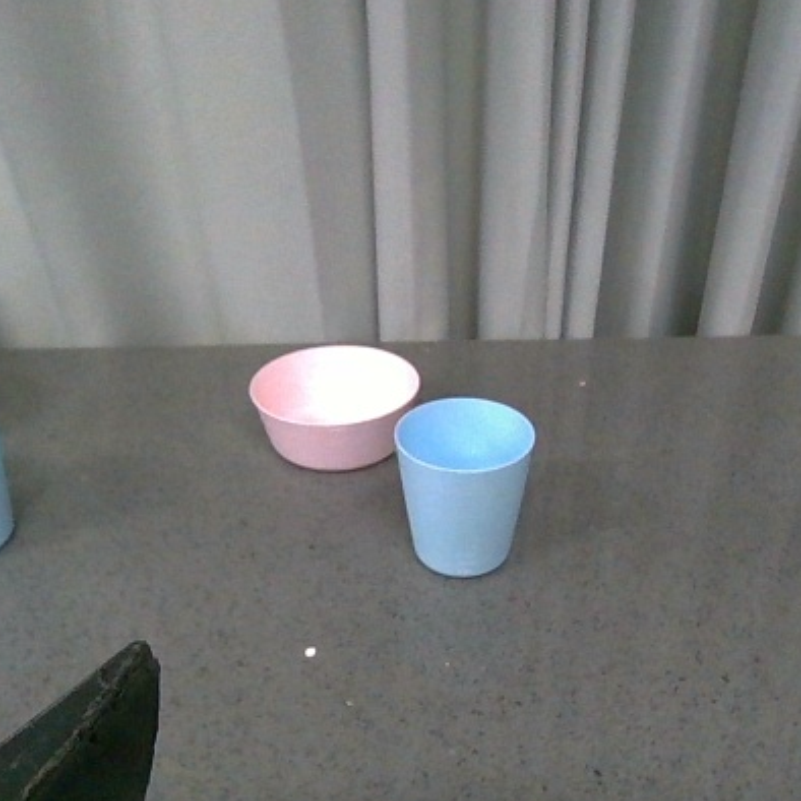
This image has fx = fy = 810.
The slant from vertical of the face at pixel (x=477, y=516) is 9 degrees.
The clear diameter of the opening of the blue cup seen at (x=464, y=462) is 7.1 cm.
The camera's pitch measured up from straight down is 63 degrees.
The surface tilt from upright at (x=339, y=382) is 39 degrees.
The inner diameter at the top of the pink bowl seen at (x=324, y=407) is 12.2 cm.
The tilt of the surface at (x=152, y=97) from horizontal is 84 degrees.
